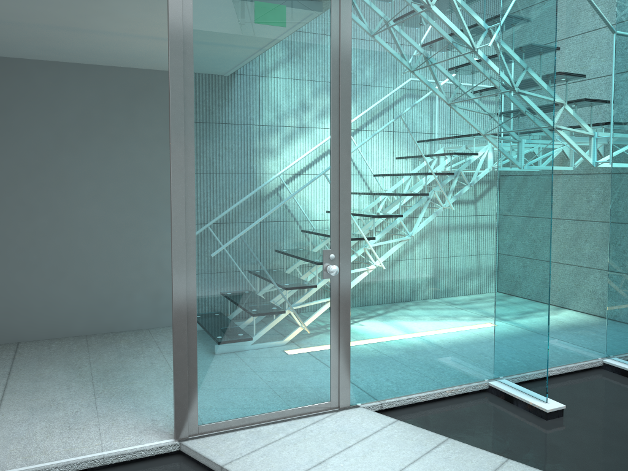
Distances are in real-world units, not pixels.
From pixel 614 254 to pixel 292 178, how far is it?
224 centimetres

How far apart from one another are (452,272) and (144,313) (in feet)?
8.10

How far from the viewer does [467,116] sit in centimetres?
295

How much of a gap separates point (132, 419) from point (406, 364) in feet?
4.58

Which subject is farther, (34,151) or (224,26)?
(34,151)

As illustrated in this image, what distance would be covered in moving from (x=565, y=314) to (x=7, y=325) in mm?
3750

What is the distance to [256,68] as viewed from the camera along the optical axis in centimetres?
245

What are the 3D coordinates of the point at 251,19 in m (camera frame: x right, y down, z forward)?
(-0.28, -0.88, 2.43)

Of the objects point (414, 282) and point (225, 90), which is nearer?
point (225, 90)

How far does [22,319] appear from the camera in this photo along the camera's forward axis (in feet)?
12.7

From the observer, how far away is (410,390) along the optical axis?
2.89m

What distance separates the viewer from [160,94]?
4.19 meters

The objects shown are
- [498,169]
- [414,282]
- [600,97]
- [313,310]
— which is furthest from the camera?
[600,97]

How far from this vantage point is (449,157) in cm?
292

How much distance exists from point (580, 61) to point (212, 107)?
230 cm

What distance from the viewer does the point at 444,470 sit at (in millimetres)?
2128

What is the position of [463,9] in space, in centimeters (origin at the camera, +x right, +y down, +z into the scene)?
(80, -111, 291)

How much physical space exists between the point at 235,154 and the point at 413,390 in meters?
1.57

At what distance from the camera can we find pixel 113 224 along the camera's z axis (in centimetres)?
410

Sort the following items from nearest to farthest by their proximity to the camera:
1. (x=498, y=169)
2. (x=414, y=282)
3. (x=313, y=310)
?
(x=313, y=310) < (x=414, y=282) < (x=498, y=169)

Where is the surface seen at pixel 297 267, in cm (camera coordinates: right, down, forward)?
(-8, 24, 258)

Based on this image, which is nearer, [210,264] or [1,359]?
[210,264]

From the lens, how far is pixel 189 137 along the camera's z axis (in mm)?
2337
